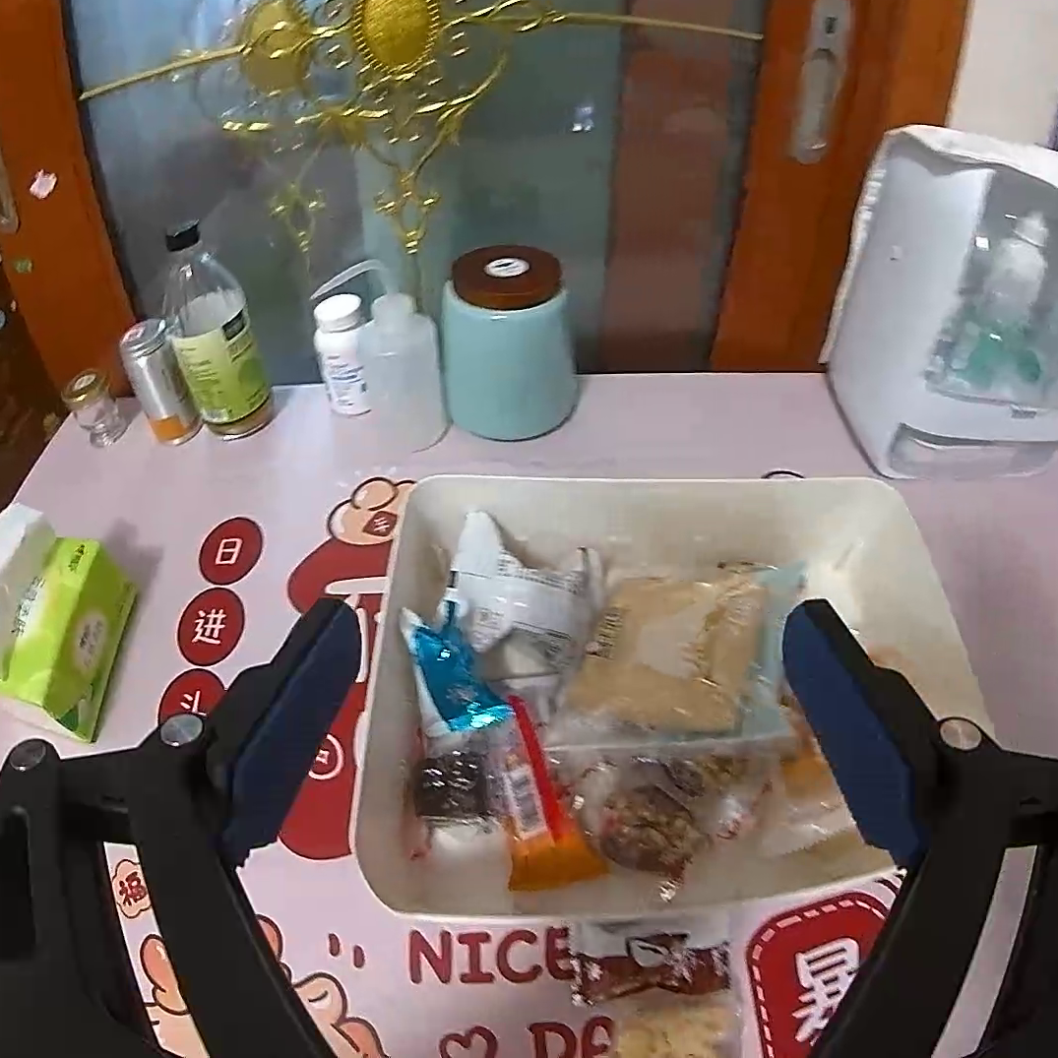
In terms of depth, which comes first from the camera: the white tray or the orange bar?

orange bar

Which is closer to where the photo was taken from, the white cabinet or the blue wrapper?

blue wrapper

Could you tell me how far apart the teal jar at pixel (x=506, y=348) and the white crumpled packet at pixel (x=511, y=577) really are (m)? Just the number.

0.185

